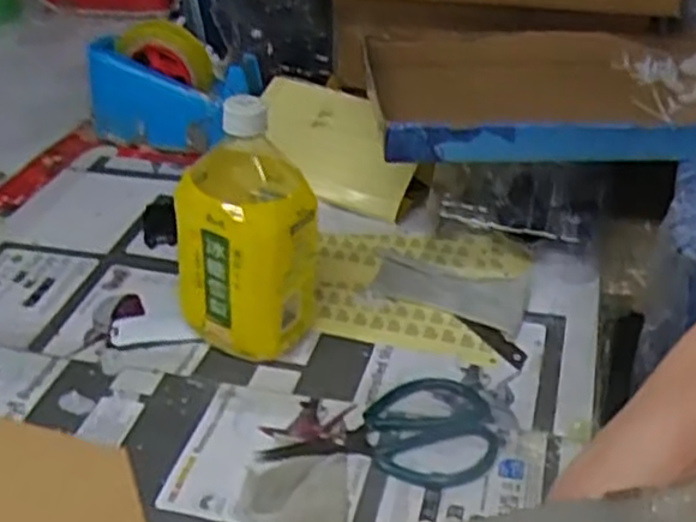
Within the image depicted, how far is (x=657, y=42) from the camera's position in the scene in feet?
2.684

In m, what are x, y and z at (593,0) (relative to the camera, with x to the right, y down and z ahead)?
(0.227, -0.241, 0.788)

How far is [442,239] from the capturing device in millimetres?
795

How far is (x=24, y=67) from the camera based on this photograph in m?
1.280

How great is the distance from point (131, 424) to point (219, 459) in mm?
78

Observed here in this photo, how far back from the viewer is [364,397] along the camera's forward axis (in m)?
0.639

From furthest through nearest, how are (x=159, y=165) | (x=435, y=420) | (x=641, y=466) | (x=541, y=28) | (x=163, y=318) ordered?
(x=159, y=165), (x=541, y=28), (x=163, y=318), (x=435, y=420), (x=641, y=466)

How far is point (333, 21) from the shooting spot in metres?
0.979

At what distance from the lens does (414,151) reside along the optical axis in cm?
67.3

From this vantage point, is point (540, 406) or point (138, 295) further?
point (138, 295)

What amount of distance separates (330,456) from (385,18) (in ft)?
1.702

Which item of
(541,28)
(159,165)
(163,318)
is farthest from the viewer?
(159,165)

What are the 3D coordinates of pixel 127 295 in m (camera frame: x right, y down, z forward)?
(-0.193, 0.030, 0.764)

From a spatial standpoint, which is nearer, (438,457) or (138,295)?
(438,457)

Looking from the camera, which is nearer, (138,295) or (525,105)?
(138,295)

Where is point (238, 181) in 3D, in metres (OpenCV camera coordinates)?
(-0.085, -0.061, 0.668)

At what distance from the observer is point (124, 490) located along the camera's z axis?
0.727 ft

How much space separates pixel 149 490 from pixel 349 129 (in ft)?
1.436

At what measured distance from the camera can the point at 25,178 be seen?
37.30 inches

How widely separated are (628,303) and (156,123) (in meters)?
0.548

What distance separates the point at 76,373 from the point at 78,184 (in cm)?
30.4

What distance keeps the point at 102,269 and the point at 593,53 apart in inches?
19.98

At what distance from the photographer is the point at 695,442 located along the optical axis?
222 mm
